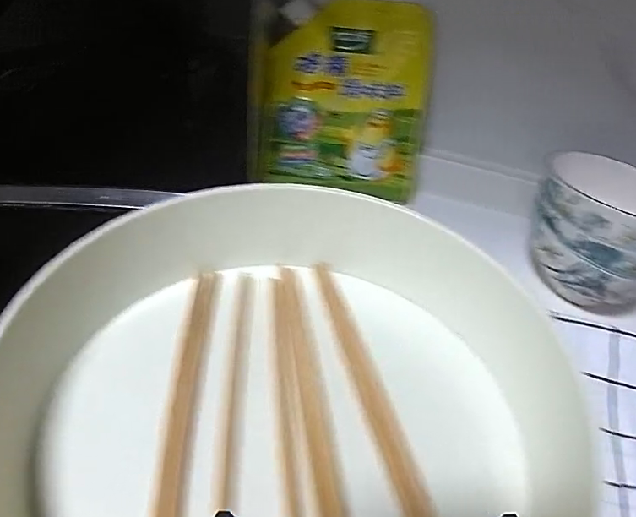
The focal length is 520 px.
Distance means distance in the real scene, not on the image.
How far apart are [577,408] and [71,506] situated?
0.812ft

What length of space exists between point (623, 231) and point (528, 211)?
15.3cm

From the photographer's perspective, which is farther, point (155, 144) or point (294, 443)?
point (155, 144)

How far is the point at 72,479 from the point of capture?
0.22m

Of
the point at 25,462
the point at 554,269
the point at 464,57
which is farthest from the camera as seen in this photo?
the point at 464,57

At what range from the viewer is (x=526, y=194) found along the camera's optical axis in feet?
1.47

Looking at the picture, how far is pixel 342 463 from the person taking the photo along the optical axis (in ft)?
0.77

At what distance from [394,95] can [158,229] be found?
8.77 inches

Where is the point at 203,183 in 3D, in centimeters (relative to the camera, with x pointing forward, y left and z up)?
(42.1, 9.4, 6.4)

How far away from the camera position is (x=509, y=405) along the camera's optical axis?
0.878 ft

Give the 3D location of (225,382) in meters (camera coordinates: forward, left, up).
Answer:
(0.268, 0.050, -0.064)

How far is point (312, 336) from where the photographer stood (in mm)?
296

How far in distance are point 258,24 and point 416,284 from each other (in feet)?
0.69

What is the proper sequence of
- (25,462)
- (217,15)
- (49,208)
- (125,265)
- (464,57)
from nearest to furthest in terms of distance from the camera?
(25,462)
(125,265)
(217,15)
(464,57)
(49,208)

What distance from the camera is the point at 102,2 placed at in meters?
0.33

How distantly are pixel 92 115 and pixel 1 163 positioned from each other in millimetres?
126

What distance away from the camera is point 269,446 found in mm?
240

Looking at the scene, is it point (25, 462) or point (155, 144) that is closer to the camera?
point (25, 462)

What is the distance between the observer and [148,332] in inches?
11.44

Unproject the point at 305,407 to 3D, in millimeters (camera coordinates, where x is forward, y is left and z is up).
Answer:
(257, 7, -76)

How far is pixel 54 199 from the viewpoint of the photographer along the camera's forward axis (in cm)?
43.8

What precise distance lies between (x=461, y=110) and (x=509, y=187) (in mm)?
85

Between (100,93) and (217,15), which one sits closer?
(217,15)
